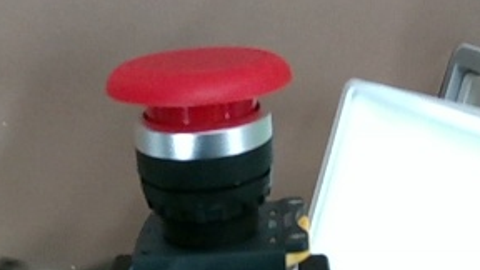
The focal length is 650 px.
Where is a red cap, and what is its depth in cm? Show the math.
Pixel: (194, 90)
Edge pixels: (112, 97), (288, 81)
Size in pixels = sqrt((288 - 112)^2 + (97 - 81)^2) = 177 px
Physical size: about 3.9 cm
Distance from the camera = focal length * physical size / size in pixels = 650 * 3.9 / 177 = 14.3 cm
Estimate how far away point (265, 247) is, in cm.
13.5
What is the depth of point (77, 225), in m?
0.435
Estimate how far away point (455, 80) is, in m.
0.408
